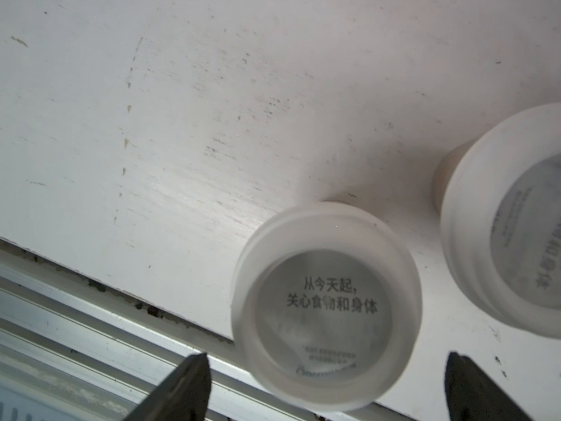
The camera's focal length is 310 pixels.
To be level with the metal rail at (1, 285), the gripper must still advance 0.09 m.
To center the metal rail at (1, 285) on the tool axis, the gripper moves 0.22 m left and 0.05 m down.
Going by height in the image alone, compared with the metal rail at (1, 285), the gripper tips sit lower.
